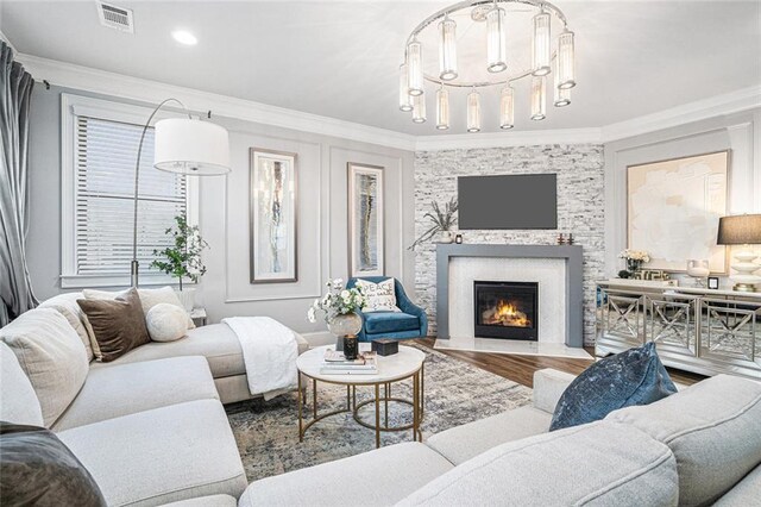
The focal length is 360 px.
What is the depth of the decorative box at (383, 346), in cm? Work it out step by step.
Endpoints: (371, 347), (398, 347)
Actual size ≈ 18.5 cm
Size in the image = 398 − 371 = 27 px
Depth = focal length × actual size / size in the image = 360 × 18.5 / 27 = 246.7 cm
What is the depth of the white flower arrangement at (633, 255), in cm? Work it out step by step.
Endpoints: (620, 253), (649, 257)
Actual size ≈ 34.3 cm
Size in the image = √((649 − 620)² + (257 − 253)²) = 29 px
Depth = focal length × actual size / size in the image = 360 × 34.3 / 29 = 425.8 cm
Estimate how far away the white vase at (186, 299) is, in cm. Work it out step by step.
Endpoints: (188, 286), (188, 312)
Actual size ≈ 23.6 cm
Size in the image = 312 − 286 = 26 px
Depth = focal length × actual size / size in the image = 360 × 23.6 / 26 = 326.8 cm
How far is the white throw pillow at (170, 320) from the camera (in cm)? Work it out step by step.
Endpoints: (145, 320), (190, 320)
Actual size ≈ 31.4 cm
Size in the image = 190 − 145 = 45 px
Depth = focal length × actual size / size in the image = 360 × 31.4 / 45 = 251.2 cm
